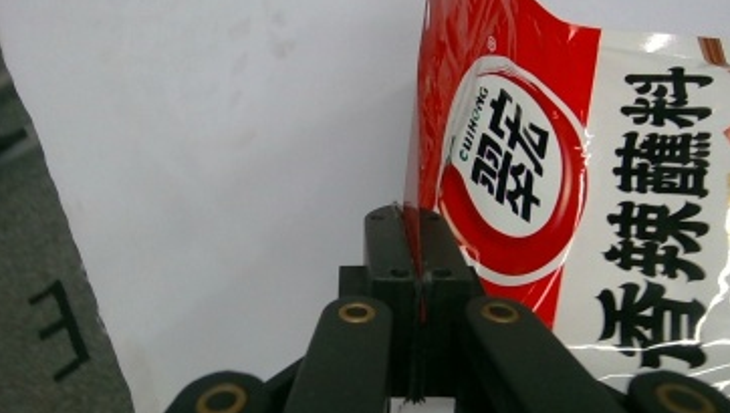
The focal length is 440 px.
- Does the spot at pixel (x=531, y=190) lie farther from the camera than the spot at pixel (x=79, y=81)? (yes/no)
- No.
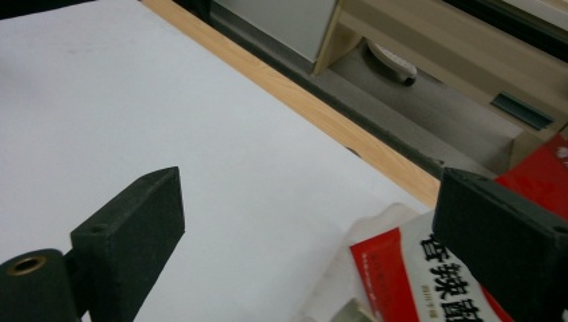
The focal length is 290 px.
- Does the spot at pixel (x=315, y=93) lie farther from the camera than the spot at pixel (x=405, y=207)? (yes/no)
- Yes.
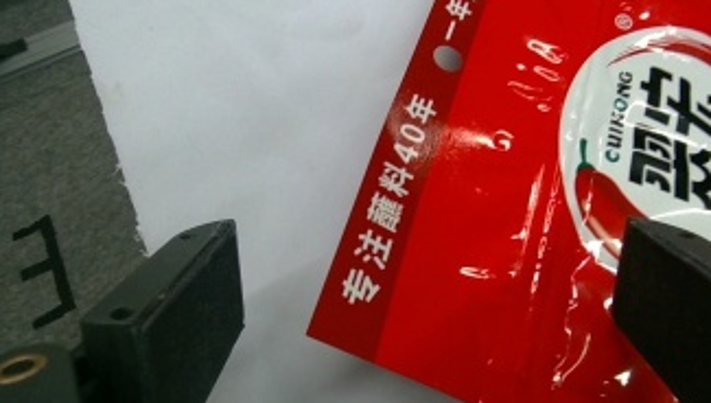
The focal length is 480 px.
- Does the red packet at (x=589, y=206) lie farther from the camera than the spot at pixel (x=624, y=27)? (yes/no)
- No.
